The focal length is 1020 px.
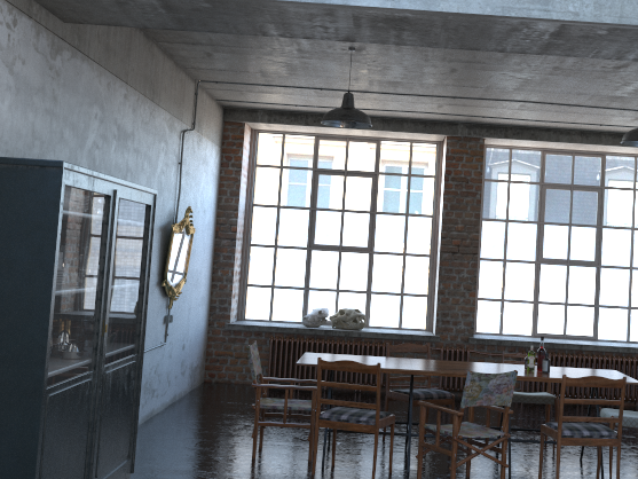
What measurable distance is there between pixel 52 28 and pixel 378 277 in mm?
8785

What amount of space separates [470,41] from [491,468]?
14.0 ft

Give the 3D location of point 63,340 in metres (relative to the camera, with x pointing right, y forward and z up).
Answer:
(-1.49, 6.23, -0.59)

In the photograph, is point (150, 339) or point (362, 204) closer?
point (150, 339)

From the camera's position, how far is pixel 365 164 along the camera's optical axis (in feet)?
50.5

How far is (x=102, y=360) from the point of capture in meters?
6.97

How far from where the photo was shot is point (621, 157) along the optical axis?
1515cm

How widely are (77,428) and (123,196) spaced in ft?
5.25

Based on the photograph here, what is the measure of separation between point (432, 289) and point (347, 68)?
5178mm

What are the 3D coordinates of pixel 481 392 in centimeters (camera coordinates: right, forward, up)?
(133, 832, -125)

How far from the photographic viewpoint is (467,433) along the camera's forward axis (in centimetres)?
851

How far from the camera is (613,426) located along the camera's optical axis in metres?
9.20

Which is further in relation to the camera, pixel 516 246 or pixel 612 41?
pixel 516 246

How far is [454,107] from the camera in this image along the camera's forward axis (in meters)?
13.1

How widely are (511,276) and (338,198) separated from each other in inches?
113

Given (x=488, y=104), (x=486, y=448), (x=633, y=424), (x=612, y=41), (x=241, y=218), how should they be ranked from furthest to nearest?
(x=241, y=218), (x=488, y=104), (x=633, y=424), (x=486, y=448), (x=612, y=41)

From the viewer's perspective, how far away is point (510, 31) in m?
6.63

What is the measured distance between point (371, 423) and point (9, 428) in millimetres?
3607

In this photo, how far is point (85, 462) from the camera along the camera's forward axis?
270 inches

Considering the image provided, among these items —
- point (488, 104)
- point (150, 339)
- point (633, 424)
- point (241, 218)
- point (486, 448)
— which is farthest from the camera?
point (241, 218)

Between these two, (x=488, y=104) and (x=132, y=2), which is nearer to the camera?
(x=132, y=2)

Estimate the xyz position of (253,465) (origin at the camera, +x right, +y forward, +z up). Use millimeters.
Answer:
(-555, 9102, -1965)

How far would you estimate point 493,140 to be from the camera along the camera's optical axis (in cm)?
1466
